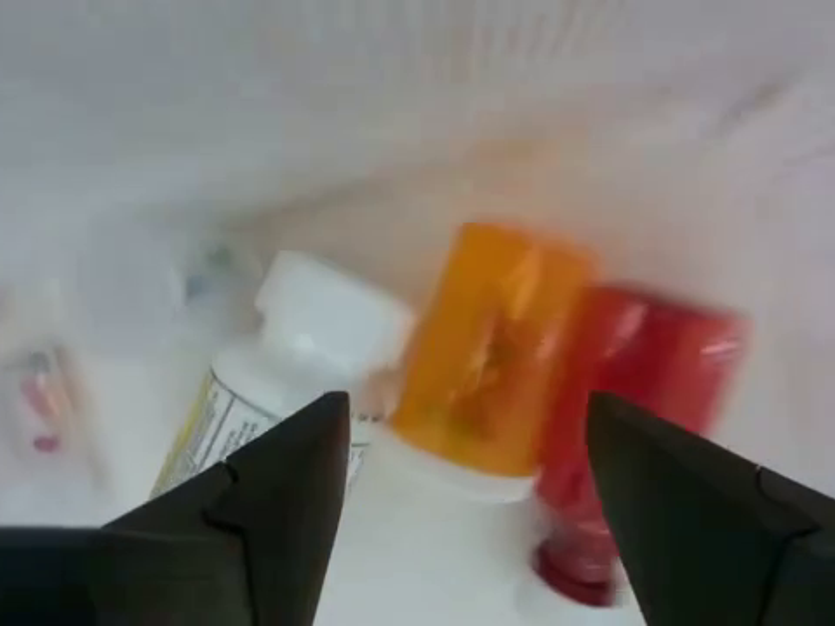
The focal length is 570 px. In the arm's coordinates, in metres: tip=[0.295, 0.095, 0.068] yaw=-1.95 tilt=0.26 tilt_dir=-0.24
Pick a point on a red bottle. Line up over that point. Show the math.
Red bottle: pixel (641, 353)
Where the gripper would land: (441, 369)
Gap right in the image ≈ 0.054 m
Gap up in the image ≈ 0.004 m
Image right, in the arm's axes = (cos(yaw), sin(yaw)) = (cos(-1.95), sin(-1.95)) = (-0.370, -0.929)
Image up, in the arm's axes = (-sin(yaw), cos(yaw)) = (0.929, -0.370)
Move = gap right * image right + gap up * image up = 0.054 * (-0.370, -0.929) + 0.004 * (0.929, -0.370) = (-0.016, -0.052) m
New position = tip + move = (0.295, 0.095) + (-0.016, -0.052) = (0.279, 0.043) m
Length of the move = sqrt((-0.016)^2 + (-0.052)^2) = 0.054 m
Lined up before the move (within 0.02 m)? 0.054 >= 0.02, so no
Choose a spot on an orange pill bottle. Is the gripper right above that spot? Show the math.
Orange pill bottle: pixel (489, 348)
Where the gripper would land: (441, 369)
Gap right in the image ≈ 0.013 m
Gap up in the image ≈ 0.006 m
Image right, in the arm's axes = (cos(yaw), sin(yaw)) = (cos(-1.95), sin(-1.95)) = (-0.370, -0.929)
Image up, in the arm's axes = (-sin(yaw), cos(yaw)) = (0.929, -0.370)
Move = gap right * image right + gap up * image up = 0.013 * (-0.370, -0.929) + 0.006 * (0.929, -0.370) = (0.001, -0.014) m
New position = tip + move = (0.295, 0.095) + (0.001, -0.014) = (0.296, 0.081) m
Length of the move = sqrt(0.001^2 + (-0.014)^2) = 0.014 m
Lined up (within 0.02 m)? 0.014 < 0.02, so yes
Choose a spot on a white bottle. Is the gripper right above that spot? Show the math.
White bottle: pixel (286, 360)
Where the gripper would land: (441, 369)
Gap right in the image ≈ -0.042 m
Gap up in the image ≈ 0.004 m
Image right, in the arm's axes = (cos(yaw), sin(yaw)) = (cos(-1.95), sin(-1.95)) = (-0.370, -0.929)
Image up, in the arm's axes = (-sin(yaw), cos(yaw)) = (0.929, -0.370)
Move = gap right * image right + gap up * image up = -0.042 * (-0.370, -0.929) + 0.004 * (0.929, -0.370) = (0.019, 0.038) m
New position = tip + move = (0.295, 0.095) + (0.019, 0.038) = (0.314, 0.133) m
Length of the move = sqrt(0.019^2 + 0.038^2) = 0.042 m
Lined up (within 0.02 m)? 0.042 >= 0.02, so no
